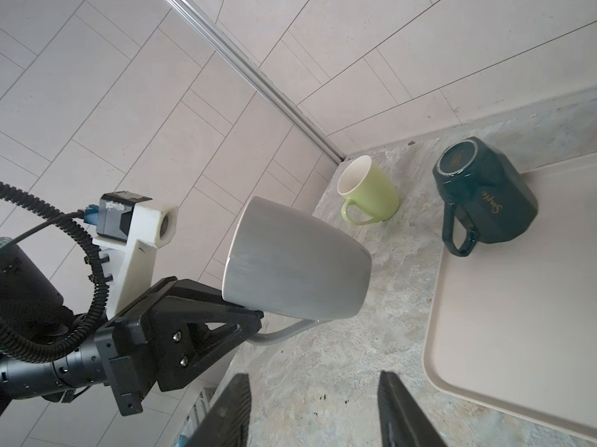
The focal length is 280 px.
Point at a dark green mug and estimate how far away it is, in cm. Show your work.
Position in the image: (488, 198)
Edge pixels: (461, 142), (497, 242)
Size in the image = sqrt((497 - 461)^2 + (242 - 142)^2) = 106 px
Physical size ≈ 13.1 cm
Distance = focal length * physical size / size in the image = 280 * 13.1 / 106 = 34.6 cm
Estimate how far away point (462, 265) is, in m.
0.39
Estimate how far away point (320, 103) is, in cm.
73.7
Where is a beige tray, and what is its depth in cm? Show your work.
Position in the image: (536, 347)
Edge pixels: (536, 169), (582, 436)
Size in the image = sqrt((582 - 536)^2 + (436 - 169)^2) = 271 px
Physical size ≈ 28.2 cm
Distance = focal length * physical size / size in the image = 280 * 28.2 / 271 = 29.1 cm
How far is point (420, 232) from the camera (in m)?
0.48
